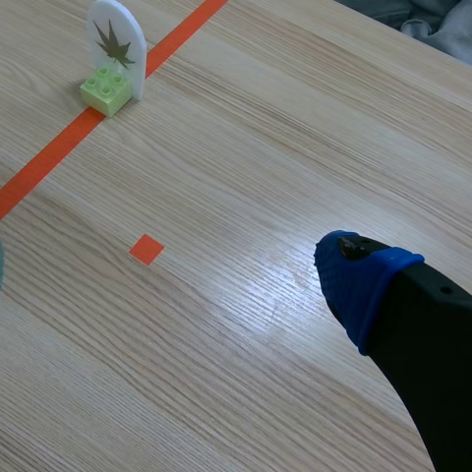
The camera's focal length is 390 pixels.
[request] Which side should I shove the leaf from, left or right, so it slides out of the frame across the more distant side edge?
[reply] Left
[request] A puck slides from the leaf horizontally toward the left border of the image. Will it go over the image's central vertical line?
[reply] No
